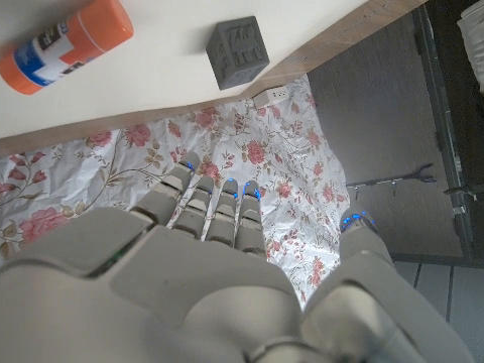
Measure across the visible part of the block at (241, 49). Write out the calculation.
Physical size ≈ 6.6 cm
Edge pixels: (210, 60), (263, 43)
Size in the image = √((263 - 210)² + (60 - 43)²) = 56 px
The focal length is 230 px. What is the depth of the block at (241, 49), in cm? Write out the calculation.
Distance = focal length · physical size / size in the image = 230 · 6.6 / 56 = 27.1 cm
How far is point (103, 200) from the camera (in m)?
0.50
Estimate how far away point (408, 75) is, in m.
1.50
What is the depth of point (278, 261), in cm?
78.0
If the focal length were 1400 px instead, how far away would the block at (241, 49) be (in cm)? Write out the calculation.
Distance = focal length · physical size / size in the image = 1400 · 6.6 / 56 = 165.0 cm
